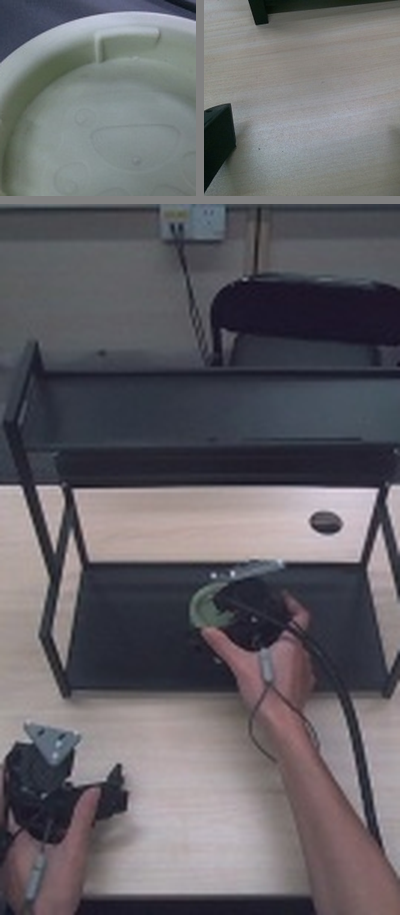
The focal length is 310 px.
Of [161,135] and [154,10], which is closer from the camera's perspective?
[161,135]

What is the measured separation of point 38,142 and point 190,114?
0.113ft

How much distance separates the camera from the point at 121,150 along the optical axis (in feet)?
0.214

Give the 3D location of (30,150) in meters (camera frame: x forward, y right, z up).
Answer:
(0.067, -0.015, -0.011)

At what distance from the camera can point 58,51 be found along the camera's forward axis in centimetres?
7.2

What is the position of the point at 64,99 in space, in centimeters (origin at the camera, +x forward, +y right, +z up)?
(7.2, -0.8, 0.0)

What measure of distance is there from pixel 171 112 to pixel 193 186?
0.017 metres

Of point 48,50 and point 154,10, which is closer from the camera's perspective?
point 48,50

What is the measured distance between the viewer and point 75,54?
0.242ft

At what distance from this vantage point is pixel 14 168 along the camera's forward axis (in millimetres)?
65

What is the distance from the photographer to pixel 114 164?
64mm

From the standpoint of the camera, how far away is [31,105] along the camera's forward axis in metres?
0.072

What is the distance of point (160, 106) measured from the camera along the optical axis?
70 millimetres

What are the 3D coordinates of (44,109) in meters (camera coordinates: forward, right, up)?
(0.071, -0.012, -0.003)

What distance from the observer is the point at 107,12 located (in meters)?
0.187

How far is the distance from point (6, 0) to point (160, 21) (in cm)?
14.8

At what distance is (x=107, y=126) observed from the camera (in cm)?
6.8

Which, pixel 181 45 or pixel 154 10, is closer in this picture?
pixel 181 45

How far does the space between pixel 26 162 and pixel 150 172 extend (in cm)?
2.6
